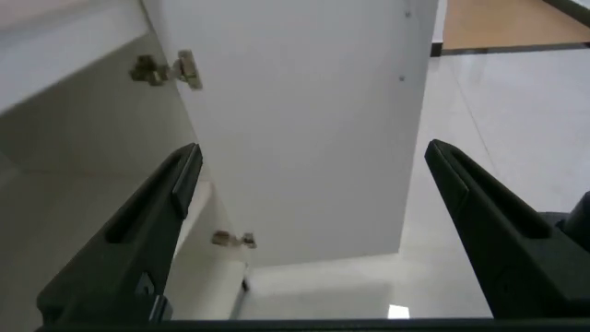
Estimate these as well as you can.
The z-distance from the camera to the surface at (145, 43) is 45.1 cm.
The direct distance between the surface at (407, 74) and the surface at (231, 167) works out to 35.2 cm.
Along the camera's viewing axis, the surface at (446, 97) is 155.8 cm out.
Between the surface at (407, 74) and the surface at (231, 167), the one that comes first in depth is the surface at (407, 74).
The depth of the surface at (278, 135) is 54.2 cm.
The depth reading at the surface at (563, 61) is 175.2 cm.
